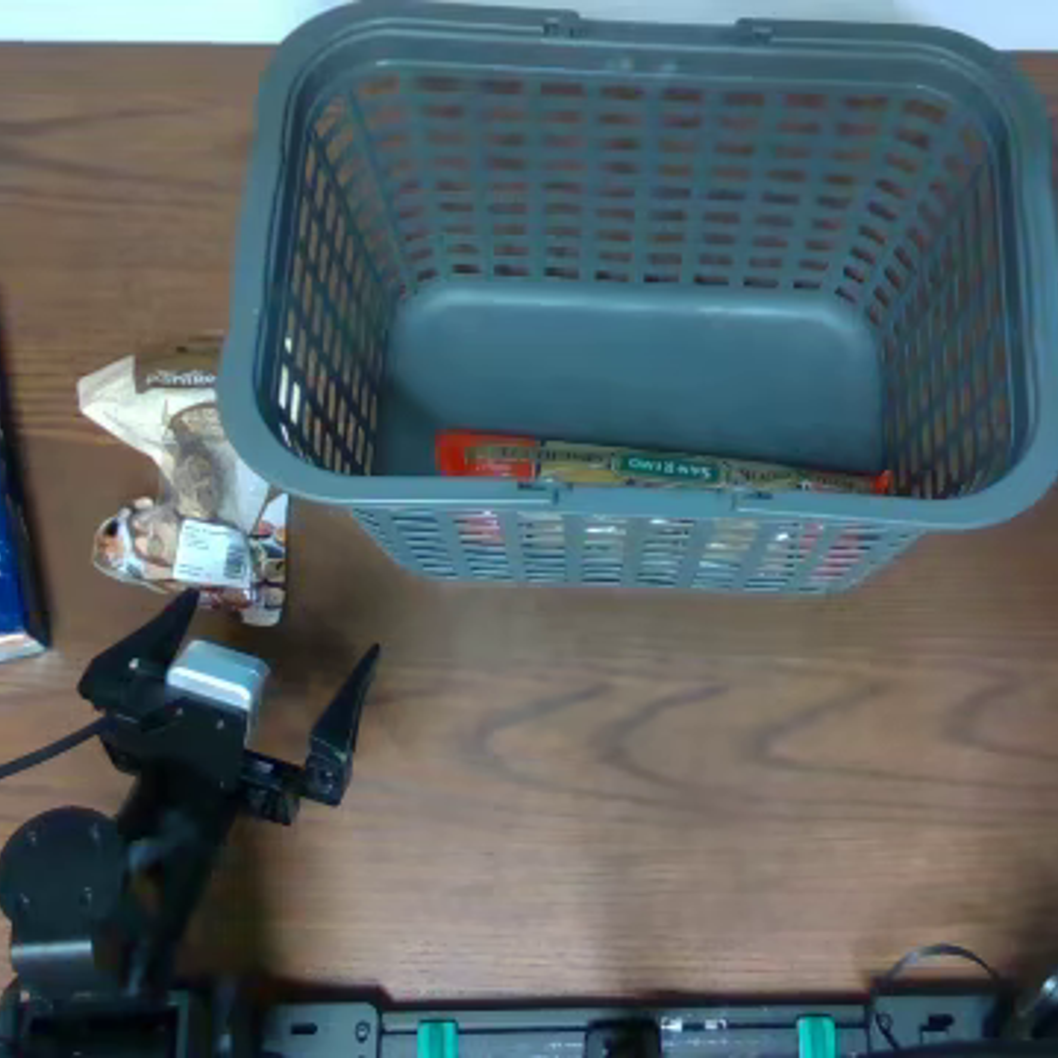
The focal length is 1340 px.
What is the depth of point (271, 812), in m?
0.715
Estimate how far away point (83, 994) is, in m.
0.601
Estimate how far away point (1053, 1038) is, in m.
0.694
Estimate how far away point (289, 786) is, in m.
0.681
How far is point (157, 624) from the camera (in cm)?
72.0
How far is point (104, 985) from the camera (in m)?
0.590
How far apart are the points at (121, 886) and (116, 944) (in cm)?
3.5
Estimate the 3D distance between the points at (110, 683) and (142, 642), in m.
0.031
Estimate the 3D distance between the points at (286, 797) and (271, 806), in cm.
2.7
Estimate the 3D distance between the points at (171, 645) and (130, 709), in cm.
7.1
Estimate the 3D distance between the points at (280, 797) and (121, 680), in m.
0.101
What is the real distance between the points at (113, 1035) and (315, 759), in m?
0.162
